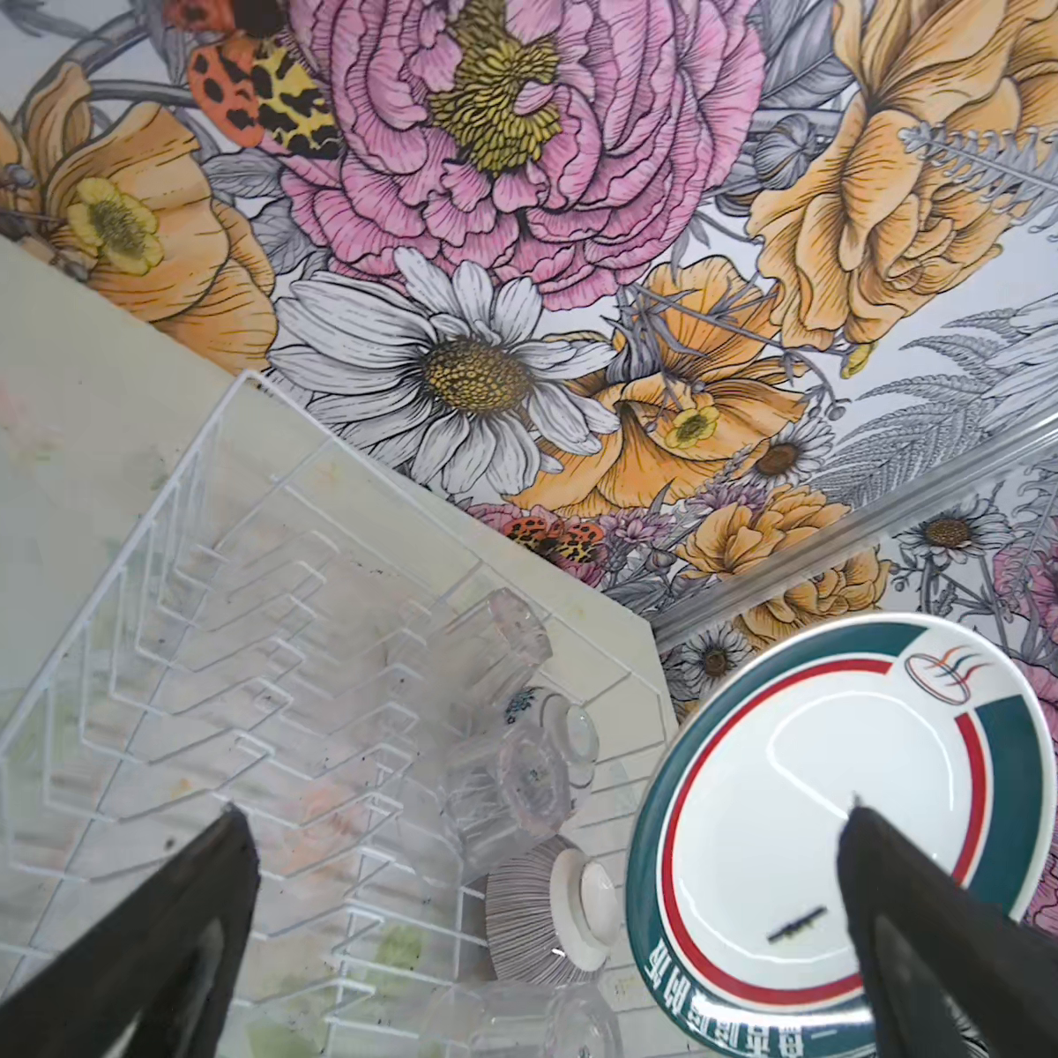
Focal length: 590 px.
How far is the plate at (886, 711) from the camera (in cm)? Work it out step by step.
True span: about 17.8 cm
Edges: (649, 990), (1019, 672)
Apparent span = sqrt((1019 - 649)^2 + (990 - 672)^2) = 488 px
Depth = focal length * true span / apparent span = 590 * 17.8 / 488 = 21.5 cm
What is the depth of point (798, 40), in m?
0.416
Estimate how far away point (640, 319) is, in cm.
55.7
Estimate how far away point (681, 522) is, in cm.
80.4
